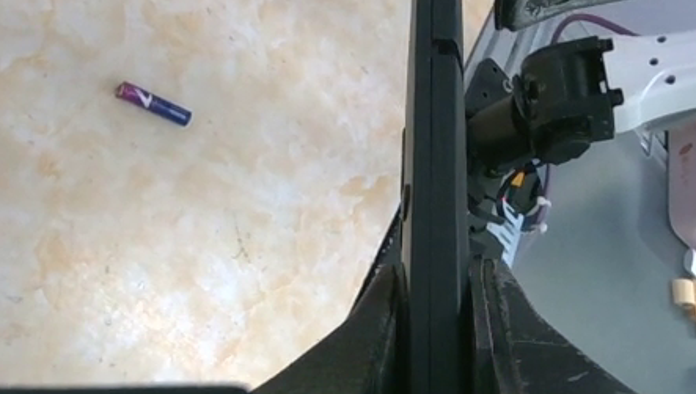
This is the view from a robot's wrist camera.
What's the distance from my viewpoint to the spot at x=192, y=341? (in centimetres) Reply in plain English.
About 41.3 cm from the camera.
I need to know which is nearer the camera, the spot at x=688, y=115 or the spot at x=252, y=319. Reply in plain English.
It's the spot at x=252, y=319.
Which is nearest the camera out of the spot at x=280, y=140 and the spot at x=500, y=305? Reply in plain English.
That's the spot at x=500, y=305.
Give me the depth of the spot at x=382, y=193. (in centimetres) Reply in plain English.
About 54.1 cm from the camera.
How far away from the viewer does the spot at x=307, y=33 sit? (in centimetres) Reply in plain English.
Approximately 53.7 cm.
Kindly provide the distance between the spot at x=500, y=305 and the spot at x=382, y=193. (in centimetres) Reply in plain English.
They're about 42.4 cm apart.
